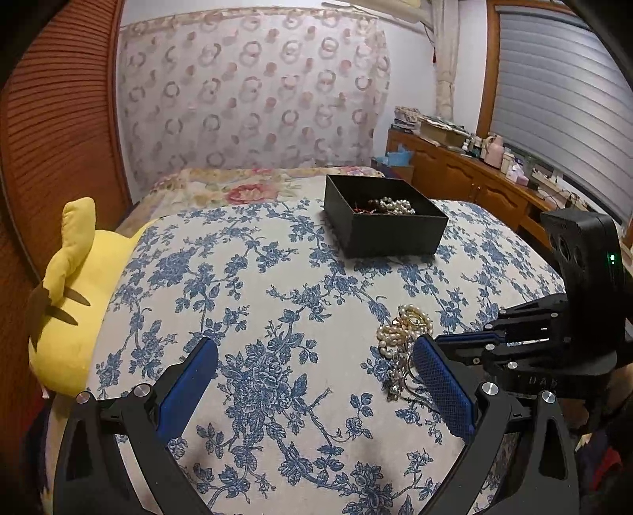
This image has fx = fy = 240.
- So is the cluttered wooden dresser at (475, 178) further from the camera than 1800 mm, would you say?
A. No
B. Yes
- A
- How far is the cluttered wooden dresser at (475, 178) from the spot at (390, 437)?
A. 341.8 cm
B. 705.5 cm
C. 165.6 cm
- C
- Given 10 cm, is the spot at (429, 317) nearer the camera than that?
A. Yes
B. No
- B
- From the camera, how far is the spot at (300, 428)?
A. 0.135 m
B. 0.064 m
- A
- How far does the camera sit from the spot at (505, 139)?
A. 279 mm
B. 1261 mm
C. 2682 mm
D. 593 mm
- B
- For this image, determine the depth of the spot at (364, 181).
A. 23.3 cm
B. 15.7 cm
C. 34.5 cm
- C
